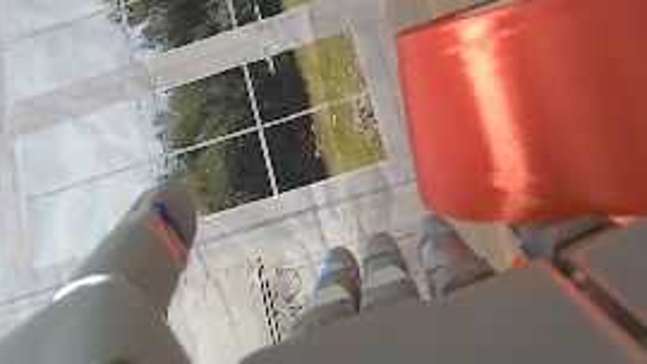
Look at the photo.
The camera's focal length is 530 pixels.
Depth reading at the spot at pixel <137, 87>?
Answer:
The photo places the spot at pixel <137, 87> at a depth of 60.6 cm.
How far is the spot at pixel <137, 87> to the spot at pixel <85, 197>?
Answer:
The actual distance between the spot at pixel <137, 87> and the spot at pixel <85, 197> is close to 13.2 cm.
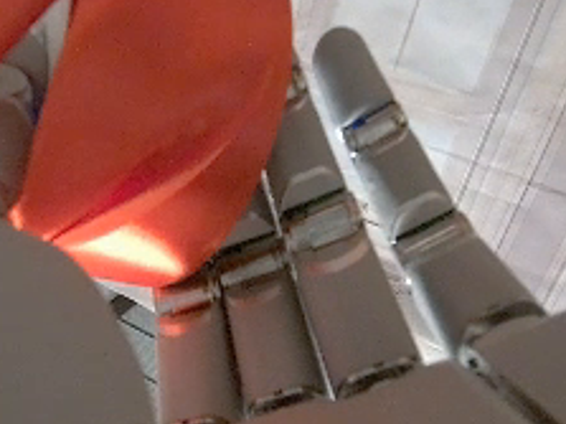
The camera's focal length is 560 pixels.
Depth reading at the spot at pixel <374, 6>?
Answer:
The photo places the spot at pixel <374, 6> at a depth of 61.0 cm.
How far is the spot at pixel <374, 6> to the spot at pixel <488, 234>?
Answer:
The actual distance between the spot at pixel <374, 6> and the spot at pixel <488, 234> is close to 23.8 cm.
